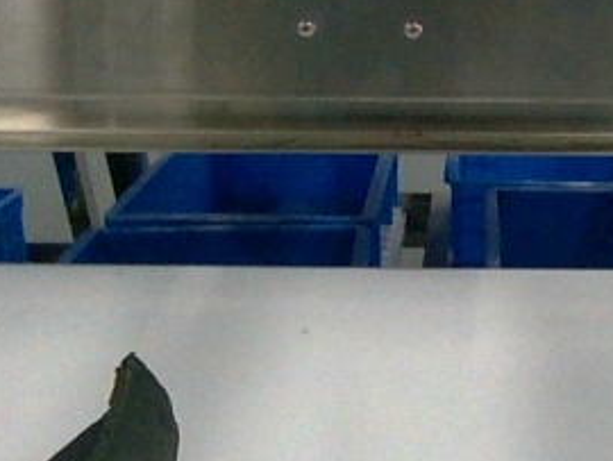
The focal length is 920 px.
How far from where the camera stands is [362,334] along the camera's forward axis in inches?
21.18

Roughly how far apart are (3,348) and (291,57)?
0.233 metres

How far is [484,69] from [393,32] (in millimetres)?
55

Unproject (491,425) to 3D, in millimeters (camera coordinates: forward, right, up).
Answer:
(463, 94, -100)

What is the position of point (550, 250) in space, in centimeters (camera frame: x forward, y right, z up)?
(120.7, 32.6, -2.8)

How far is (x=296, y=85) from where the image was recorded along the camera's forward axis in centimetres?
53.0

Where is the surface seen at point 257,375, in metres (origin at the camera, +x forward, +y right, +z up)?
(0.517, -0.025, -0.079)

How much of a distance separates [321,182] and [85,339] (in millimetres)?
989

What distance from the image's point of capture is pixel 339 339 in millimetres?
538

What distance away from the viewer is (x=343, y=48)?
515 mm

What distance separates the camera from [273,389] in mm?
506

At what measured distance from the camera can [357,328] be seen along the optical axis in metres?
0.545

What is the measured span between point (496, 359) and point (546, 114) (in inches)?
5.66

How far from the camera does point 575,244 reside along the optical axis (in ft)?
3.932

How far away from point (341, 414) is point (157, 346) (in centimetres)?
12.4

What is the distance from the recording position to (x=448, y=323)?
1.767ft

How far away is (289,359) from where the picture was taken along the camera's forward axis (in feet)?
1.725
